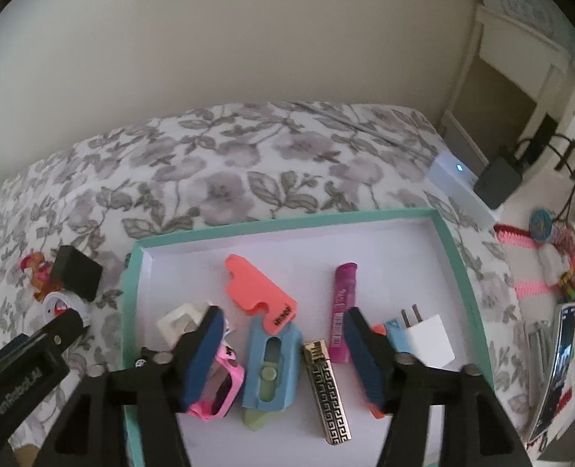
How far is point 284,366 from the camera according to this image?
0.148m

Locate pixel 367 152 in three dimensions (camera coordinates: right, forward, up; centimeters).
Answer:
(10.4, 29.2, 10.5)

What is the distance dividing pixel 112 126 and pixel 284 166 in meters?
0.386

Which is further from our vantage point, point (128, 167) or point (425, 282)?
point (128, 167)

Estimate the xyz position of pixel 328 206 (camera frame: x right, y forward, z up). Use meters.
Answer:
(0.042, 0.246, 0.028)

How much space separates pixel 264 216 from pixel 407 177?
0.184 metres

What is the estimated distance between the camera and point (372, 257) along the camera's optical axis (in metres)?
0.212

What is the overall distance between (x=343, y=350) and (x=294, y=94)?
407 millimetres

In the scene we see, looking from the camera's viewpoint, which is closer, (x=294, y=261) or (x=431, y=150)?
(x=294, y=261)

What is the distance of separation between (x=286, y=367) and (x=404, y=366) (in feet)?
0.338

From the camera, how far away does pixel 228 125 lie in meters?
0.322

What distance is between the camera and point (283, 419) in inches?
5.55

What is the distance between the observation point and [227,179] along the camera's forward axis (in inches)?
10.07

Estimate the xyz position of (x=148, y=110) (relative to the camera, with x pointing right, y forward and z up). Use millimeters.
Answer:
(-259, 365, 236)

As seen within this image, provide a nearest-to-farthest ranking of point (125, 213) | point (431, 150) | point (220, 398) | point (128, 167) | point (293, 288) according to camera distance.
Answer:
point (220, 398), point (293, 288), point (125, 213), point (128, 167), point (431, 150)

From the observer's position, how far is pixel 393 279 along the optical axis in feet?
0.660

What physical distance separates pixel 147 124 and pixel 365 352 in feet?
1.450

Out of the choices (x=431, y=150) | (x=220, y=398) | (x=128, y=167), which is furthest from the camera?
(x=431, y=150)

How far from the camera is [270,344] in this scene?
158 mm

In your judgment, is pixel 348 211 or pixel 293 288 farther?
pixel 348 211

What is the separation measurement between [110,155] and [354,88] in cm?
43.7

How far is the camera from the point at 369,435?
0.431ft

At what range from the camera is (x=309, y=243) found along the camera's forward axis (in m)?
0.217
